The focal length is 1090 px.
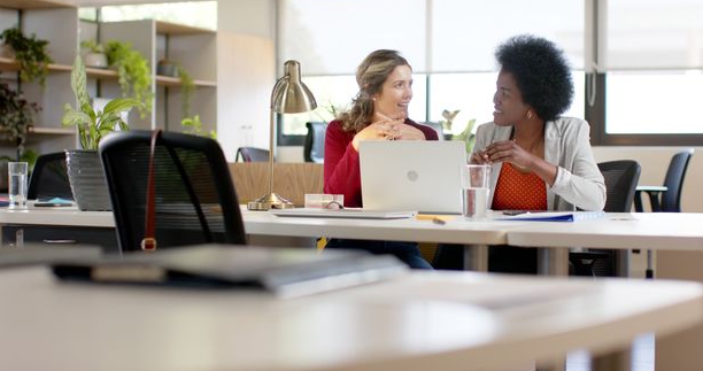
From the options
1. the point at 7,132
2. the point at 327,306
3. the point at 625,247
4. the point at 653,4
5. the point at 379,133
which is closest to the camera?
the point at 327,306

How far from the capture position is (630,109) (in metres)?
8.05

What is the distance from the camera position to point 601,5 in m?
8.05

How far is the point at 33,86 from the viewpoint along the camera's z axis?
6953 millimetres

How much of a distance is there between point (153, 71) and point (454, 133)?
7.18ft

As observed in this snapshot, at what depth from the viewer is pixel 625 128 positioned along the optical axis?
8.07m

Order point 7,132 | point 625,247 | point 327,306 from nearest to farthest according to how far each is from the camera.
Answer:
1. point 327,306
2. point 625,247
3. point 7,132

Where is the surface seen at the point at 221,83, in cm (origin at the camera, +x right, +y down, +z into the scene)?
(-102, -80, 853)

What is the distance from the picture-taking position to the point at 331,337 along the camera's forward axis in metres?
0.70

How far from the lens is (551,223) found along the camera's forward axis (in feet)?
8.05

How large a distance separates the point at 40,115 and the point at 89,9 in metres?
3.10

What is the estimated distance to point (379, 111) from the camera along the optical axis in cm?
401

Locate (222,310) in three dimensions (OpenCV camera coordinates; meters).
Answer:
(-0.09, 0.09, 0.80)

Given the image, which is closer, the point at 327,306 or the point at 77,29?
the point at 327,306

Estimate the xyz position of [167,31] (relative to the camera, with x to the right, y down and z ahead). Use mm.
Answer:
(-1412, -1179, 8370)

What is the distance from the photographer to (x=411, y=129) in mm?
3714

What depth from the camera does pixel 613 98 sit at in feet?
26.6

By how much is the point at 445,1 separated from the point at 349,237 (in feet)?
20.8

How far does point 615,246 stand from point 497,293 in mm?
1257

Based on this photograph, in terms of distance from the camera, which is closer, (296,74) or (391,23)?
(296,74)

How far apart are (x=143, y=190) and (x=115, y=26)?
6018 millimetres

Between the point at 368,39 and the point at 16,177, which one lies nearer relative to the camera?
the point at 16,177

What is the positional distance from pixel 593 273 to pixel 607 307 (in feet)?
7.40
